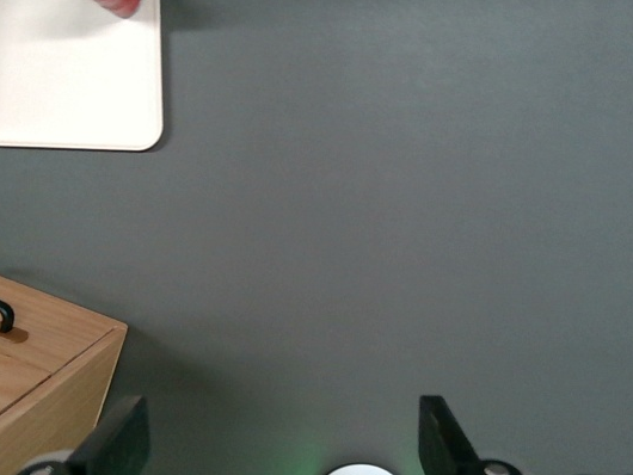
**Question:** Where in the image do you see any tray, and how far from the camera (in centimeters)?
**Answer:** column 41, row 80, 59 centimeters

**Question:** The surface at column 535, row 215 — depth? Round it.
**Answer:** approximately 63 centimeters

